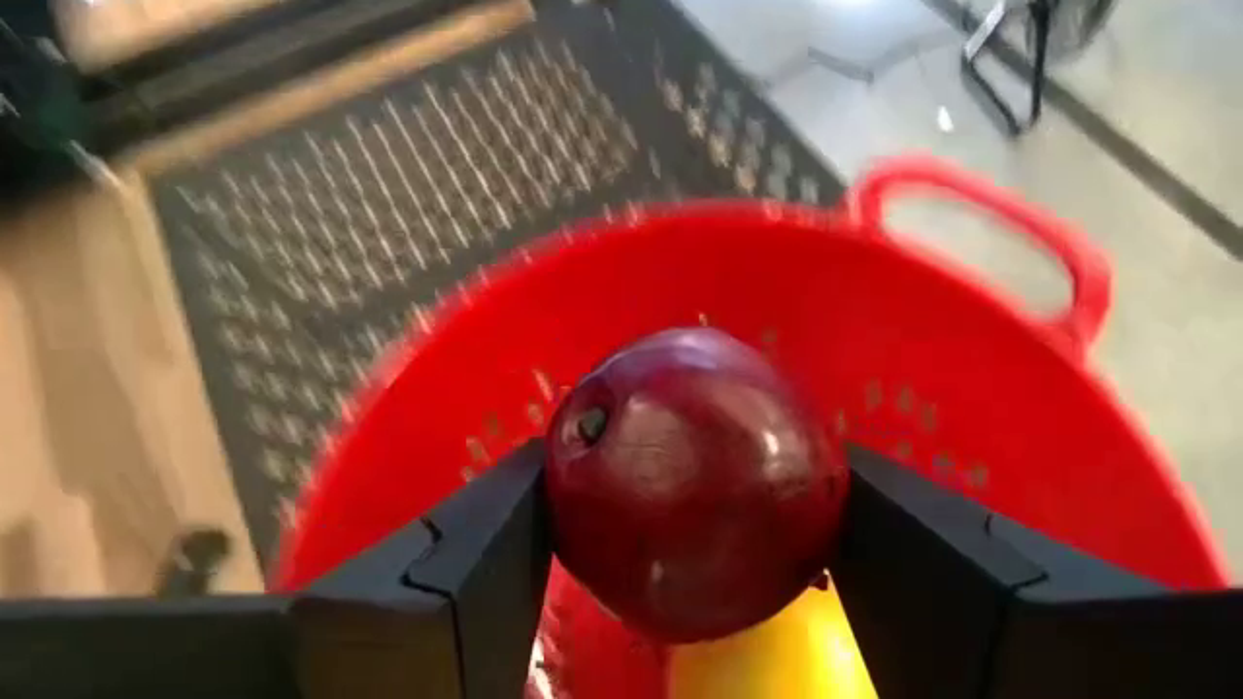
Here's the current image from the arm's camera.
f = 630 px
<question>teleop here, will the dark red fruit seen at (694,482) fit between the pads at 9 cm open?</question>
<answer>yes</answer>
<question>Which of the red colander seen at (974,420) and the dark red fruit seen at (694,482) is the camera farther from?</question>
<answer>the red colander</answer>
